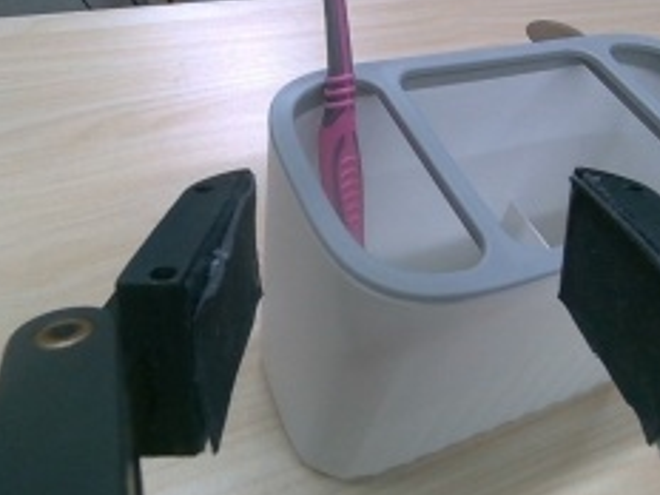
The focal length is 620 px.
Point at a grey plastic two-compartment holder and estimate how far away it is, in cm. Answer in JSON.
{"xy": [422, 339], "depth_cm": 13.4}
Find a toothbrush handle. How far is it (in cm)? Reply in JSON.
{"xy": [337, 129], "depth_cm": 16.4}
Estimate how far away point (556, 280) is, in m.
0.133
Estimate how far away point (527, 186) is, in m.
0.240
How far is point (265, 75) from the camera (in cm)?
35.2
